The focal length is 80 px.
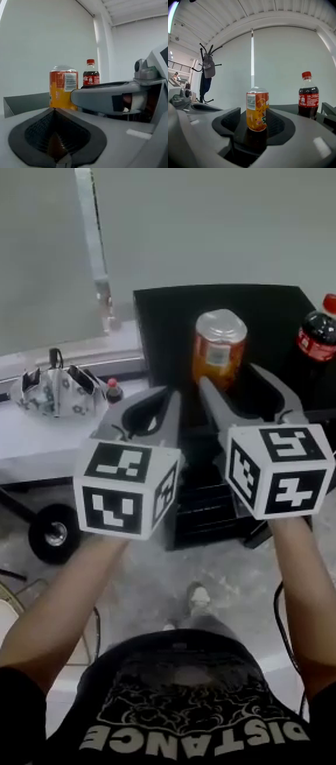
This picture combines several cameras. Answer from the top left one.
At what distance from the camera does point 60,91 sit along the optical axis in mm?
155

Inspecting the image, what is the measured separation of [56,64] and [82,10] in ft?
4.43

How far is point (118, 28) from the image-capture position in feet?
7.90

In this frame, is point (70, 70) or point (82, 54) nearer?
point (70, 70)

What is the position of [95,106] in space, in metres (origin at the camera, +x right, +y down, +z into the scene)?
(0.016, 0.031, 0.120)

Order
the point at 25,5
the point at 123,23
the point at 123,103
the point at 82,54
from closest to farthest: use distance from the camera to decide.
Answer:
the point at 123,103 < the point at 25,5 < the point at 82,54 < the point at 123,23

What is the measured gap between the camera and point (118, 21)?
2.27 meters

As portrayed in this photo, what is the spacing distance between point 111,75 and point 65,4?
1603 millimetres

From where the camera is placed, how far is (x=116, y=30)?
2444 mm

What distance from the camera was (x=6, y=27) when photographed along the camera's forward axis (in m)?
0.30

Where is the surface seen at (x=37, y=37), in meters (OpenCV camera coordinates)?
(-0.379, -0.402, 0.542)

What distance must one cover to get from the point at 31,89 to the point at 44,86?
126 millimetres

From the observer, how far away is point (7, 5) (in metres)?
0.24

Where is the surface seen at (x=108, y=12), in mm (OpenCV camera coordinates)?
(923, -2046, 1952)

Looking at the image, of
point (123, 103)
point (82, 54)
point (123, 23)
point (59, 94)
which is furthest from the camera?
point (123, 23)

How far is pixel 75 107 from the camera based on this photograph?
17.3cm

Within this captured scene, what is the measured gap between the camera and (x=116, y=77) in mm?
2563

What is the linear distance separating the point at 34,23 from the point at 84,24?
1.06 metres

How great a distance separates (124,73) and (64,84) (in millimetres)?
2764

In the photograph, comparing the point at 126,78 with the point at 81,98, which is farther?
the point at 126,78

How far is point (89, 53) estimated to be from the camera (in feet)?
4.57

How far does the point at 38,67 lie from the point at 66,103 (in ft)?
1.88

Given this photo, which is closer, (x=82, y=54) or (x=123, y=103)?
(x=123, y=103)
